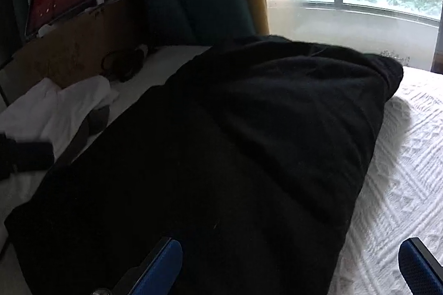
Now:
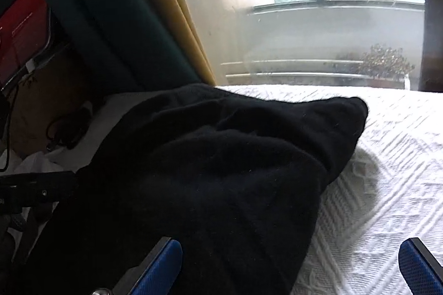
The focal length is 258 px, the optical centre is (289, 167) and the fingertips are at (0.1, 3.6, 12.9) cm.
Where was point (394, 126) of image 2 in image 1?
[417, 88]
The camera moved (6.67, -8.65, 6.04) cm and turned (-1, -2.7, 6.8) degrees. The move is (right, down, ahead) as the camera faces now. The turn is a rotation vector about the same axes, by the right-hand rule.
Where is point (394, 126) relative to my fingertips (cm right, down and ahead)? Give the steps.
In image 1: (417, 88)
Lens distortion: too large to triangulate
Depth by eye ≈ 21.6 cm
Right of the camera ≈ 9.3 cm
Down from the camera ≈ -3.7 cm
Offset = (right, down, depth) - fingertips = (9.3, -3.7, 21.6) - (0.1, 3.6, 12.9) = (9.2, -7.3, 8.7) cm
Between the fingers? no
